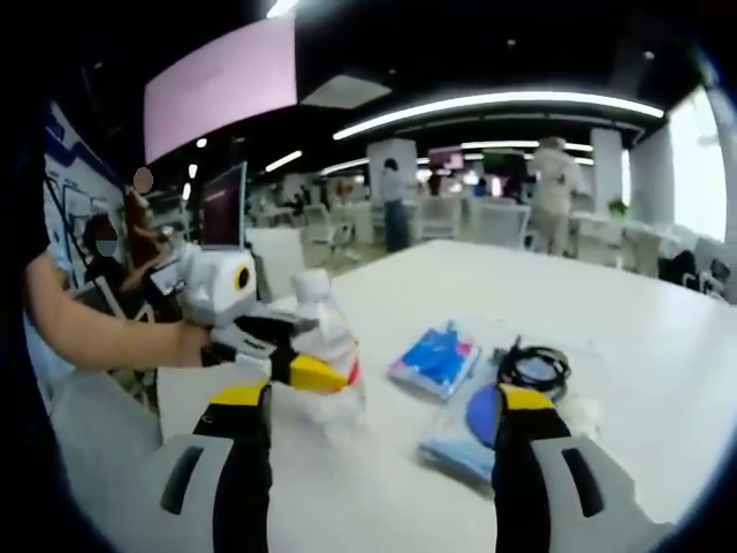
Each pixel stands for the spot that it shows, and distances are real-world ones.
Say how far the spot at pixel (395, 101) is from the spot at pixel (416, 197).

My estimate is 93.1 in.

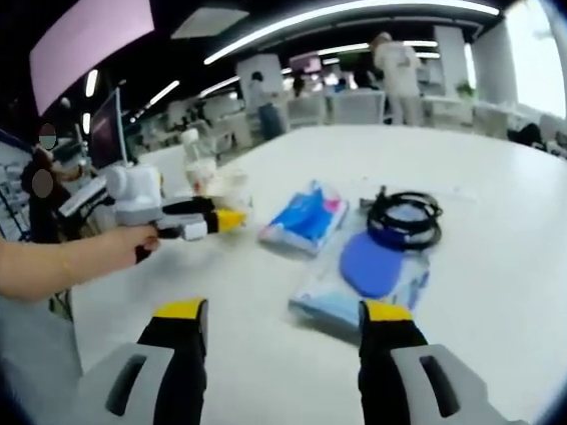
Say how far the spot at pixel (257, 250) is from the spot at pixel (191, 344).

My estimate is 9.1 in.

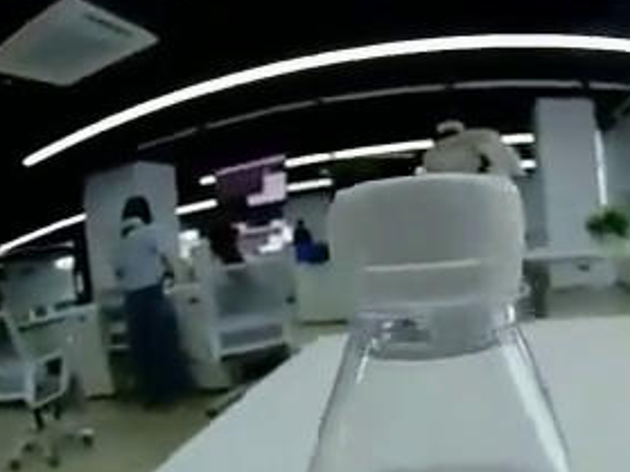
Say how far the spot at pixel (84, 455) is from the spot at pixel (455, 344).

My estimate is 116.9 in.

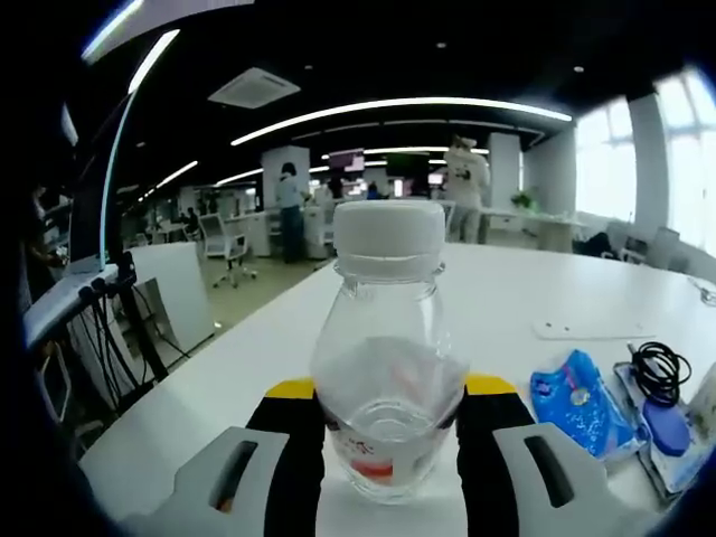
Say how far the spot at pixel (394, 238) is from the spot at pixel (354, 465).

My estimate is 3.9 in.

